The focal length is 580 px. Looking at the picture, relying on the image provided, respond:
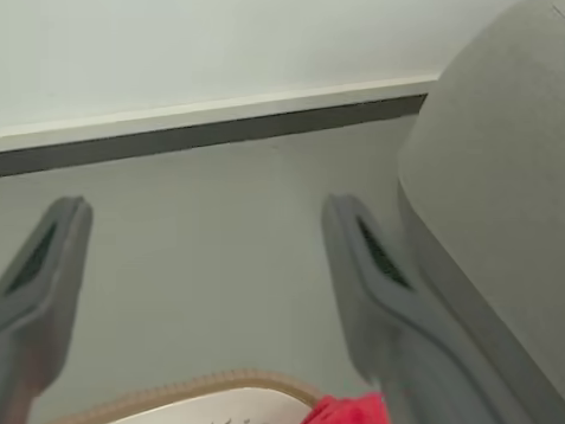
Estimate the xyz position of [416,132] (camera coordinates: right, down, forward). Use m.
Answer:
(0.130, -0.080, 0.595)

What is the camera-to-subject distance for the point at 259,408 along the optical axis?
411mm

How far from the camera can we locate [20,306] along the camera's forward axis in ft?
0.262

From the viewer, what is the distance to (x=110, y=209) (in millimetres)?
647

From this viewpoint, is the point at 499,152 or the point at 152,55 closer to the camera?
the point at 499,152

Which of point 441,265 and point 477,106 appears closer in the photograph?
point 477,106

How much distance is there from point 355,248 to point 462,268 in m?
0.489

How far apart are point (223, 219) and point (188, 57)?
0.631ft

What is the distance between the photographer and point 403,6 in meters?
0.737

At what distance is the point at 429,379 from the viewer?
7.8 centimetres

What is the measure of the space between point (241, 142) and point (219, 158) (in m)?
0.045

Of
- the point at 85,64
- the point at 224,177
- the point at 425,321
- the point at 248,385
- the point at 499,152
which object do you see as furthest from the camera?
the point at 224,177

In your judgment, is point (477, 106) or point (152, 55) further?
point (152, 55)

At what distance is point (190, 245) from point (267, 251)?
8.7cm

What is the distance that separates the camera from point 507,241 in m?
0.510

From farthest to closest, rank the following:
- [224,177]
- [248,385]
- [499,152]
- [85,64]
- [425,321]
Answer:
[224,177], [85,64], [499,152], [248,385], [425,321]

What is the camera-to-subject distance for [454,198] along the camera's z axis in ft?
1.812

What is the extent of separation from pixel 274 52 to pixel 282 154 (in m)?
0.144

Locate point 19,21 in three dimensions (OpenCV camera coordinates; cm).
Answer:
(-25.2, -18.4, 51.7)

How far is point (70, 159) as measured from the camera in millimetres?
668

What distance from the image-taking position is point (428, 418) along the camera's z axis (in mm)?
75

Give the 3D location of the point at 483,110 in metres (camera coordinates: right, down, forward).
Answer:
(0.168, -0.087, 0.513)

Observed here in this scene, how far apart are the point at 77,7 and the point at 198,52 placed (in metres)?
0.153
